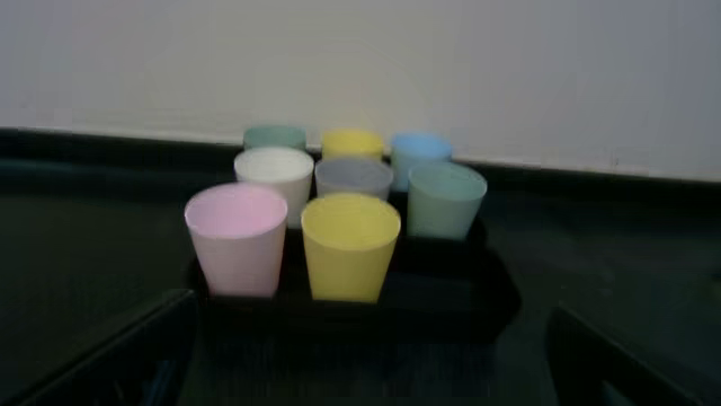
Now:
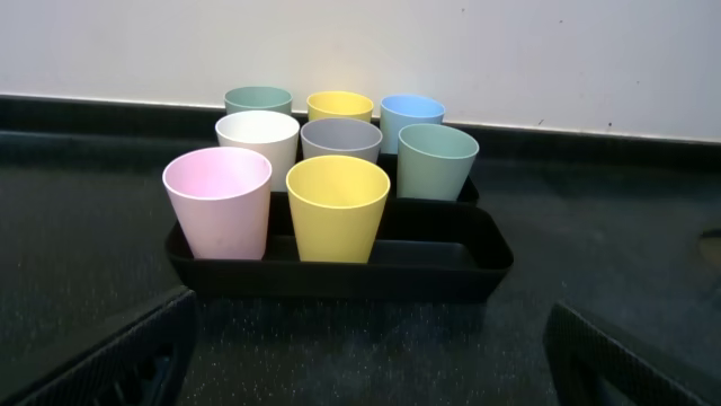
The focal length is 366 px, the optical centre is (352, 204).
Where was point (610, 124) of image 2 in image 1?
[616, 162]
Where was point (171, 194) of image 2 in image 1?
[192, 232]
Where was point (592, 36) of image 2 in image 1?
[594, 80]
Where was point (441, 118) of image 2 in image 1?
[449, 157]
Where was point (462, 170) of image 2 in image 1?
[471, 210]
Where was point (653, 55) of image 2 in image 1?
[655, 98]
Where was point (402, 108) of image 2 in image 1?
[412, 149]
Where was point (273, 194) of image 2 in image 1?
[288, 231]
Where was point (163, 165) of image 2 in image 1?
[183, 200]
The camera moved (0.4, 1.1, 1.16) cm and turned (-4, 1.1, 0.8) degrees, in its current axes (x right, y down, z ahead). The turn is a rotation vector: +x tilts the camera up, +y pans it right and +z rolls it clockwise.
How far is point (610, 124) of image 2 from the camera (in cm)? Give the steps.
Same point in image 1: (616, 162)
Lens distortion: small
With the camera's turn undone = (616, 162) rotated by (4, -1.1, -0.8) degrees = (607, 133)
Disparity in y = 133 - 124 = 9 px, too small to triangulate
Estimated depth ≈ 49.7 cm
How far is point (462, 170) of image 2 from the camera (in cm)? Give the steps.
Same point in image 1: (471, 210)
Lens distortion: small
With the camera's turn undone = (471, 210) rotated by (4, -1.1, -0.8) degrees = (463, 183)
Disparity in y = 183 - 170 = 13 px
Pixels from centre = 183 - 204 = -21 px
Depth = (focal length * move down - pixels from centre * move ahead) / disparity = (366 * 1.1 - (-21) * 1.16) / 13 = (402.6 - (-24.36)) / 13 = 426.96 / 13 = 32.8 cm
